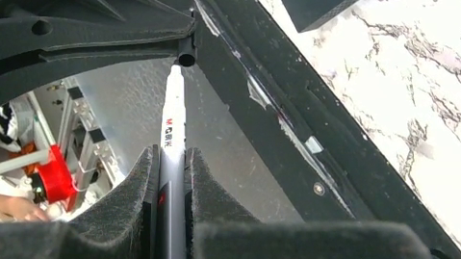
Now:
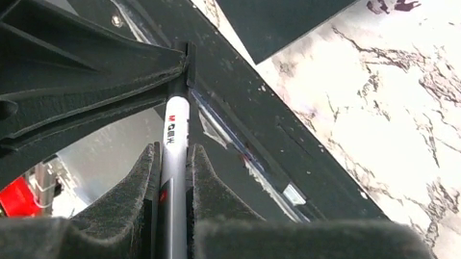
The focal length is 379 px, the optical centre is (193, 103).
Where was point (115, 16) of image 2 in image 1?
[191, 9]
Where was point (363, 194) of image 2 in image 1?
[364, 137]
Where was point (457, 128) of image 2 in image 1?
[427, 76]
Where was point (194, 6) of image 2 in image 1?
[256, 0]
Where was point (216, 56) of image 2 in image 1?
[267, 37]
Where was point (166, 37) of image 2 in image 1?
[230, 24]
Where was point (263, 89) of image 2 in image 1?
[299, 60]
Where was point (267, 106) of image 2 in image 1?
[301, 73]
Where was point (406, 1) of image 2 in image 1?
out of view
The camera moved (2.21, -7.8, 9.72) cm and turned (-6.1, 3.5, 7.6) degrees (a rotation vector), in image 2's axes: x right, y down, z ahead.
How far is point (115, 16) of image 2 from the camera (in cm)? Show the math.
In image 1: (191, 9)
Lens distortion: small
Corrected for the turn = (191, 9) rotated by (6.1, -3.5, -7.6) degrees = (152, -33)
Disparity in y = -33 - 16 = -49 px
Pixels from centre = -33 - 103 = -136 px
Depth = (focal length · move down - pixels from centre · move ahead) / disparity = (379 · (-7.8) - (-136) · 9.72) / (-49) = (-2956.2 - (-1321.92)) / (-49) = -1634.28 / (-49) = 33.4 cm
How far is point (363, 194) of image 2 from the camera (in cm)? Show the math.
In image 1: (364, 137)
Lens distortion: small
Corrected for the turn = (364, 137) rotated by (6.1, -3.5, -7.6) degrees = (337, 76)
Disparity in y = 76 - 194 = -118 px
Pixels from centre = 76 - 103 = -27 px
Depth = (focal length · move down - pixels from centre · move ahead) / disparity = (379 · (-7.8) - (-27) · 9.72) / (-118) = (-2956.2 - (-262.44)) / (-118) = -2693.76 / (-118) = 22.8 cm
